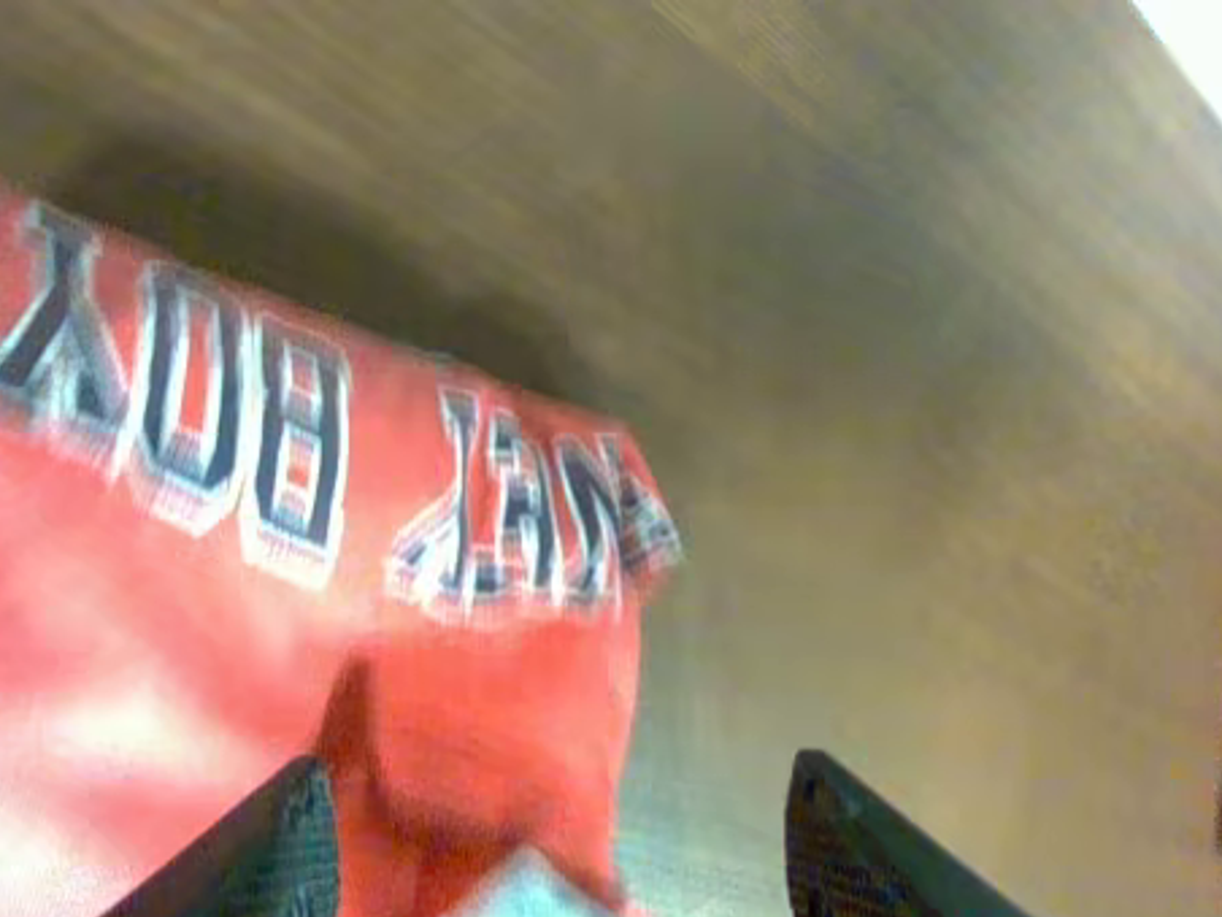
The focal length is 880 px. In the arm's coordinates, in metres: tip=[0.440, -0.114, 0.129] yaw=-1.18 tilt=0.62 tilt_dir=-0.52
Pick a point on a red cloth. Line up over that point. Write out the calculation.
Red cloth: pixel (33, 650)
Spot straight below the gripper: (331, 619)
Offset right in the picture ≈ -0.051 m
Offset up in the picture ≈ -0.001 m
Picture right, in the arm's axes = (cos(yaw), sin(yaw)) = (cos(-1.18), sin(-1.18)) = (0.381, -0.925)
Picture up, in the arm's axes = (-sin(yaw), cos(yaw)) = (0.925, 0.381)
Move = offset right * picture right + offset up * picture up = -0.051 * (0.381, -0.925) + (-0.001) * (0.925, 0.381) = (-0.020, 0.047) m
New position = tip + move = (0.440, -0.114) + (-0.020, 0.047) = (0.420, -0.067) m
Distance to move = sqrt((-0.020)^2 + 0.047^2) = 0.051 m
Lined up already (within 0.02 m)? 0.051 >= 0.02, so no
